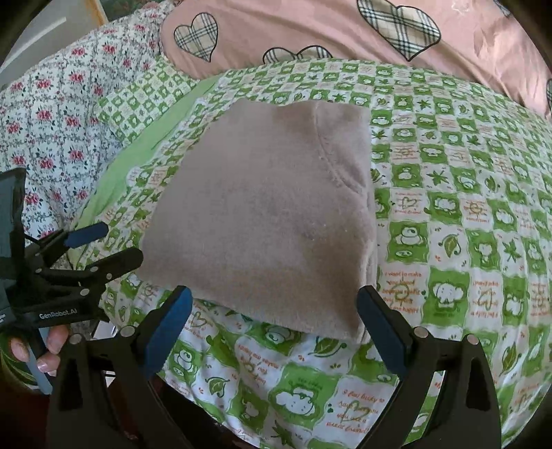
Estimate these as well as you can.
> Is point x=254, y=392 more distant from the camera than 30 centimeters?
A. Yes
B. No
B. No
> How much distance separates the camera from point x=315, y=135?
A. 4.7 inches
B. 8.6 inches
B. 8.6 inches
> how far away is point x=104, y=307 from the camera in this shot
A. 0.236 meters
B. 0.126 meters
A. 0.236 meters
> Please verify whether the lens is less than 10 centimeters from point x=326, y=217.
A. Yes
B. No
B. No
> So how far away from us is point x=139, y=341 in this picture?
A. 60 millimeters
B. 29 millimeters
A. 60 millimeters
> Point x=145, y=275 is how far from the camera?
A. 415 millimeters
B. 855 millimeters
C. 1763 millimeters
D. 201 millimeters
D. 201 millimeters
